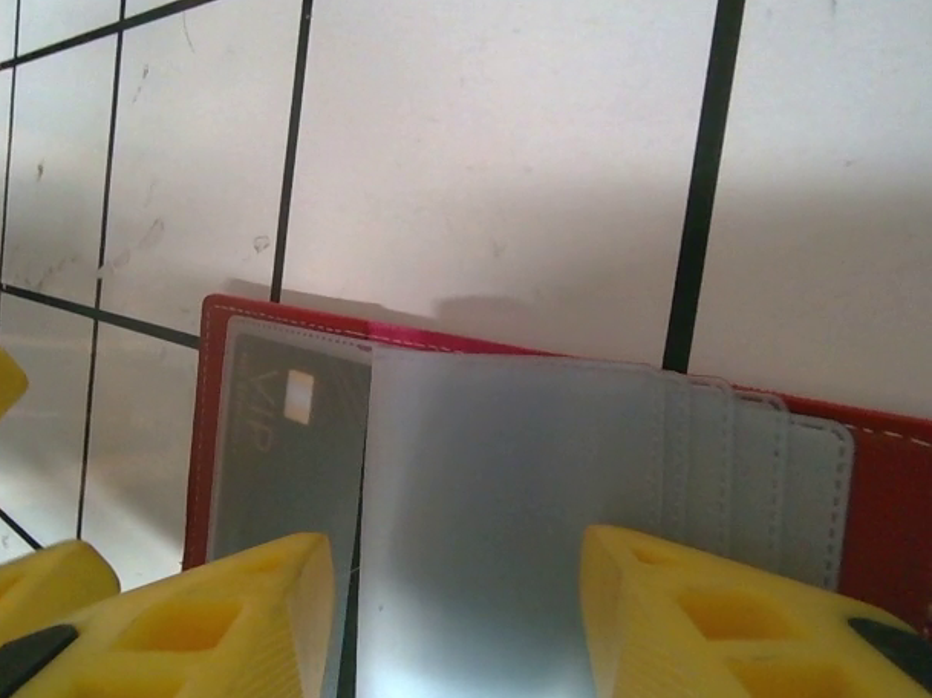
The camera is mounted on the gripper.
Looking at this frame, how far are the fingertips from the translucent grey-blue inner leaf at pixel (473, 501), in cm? 1.4cm.
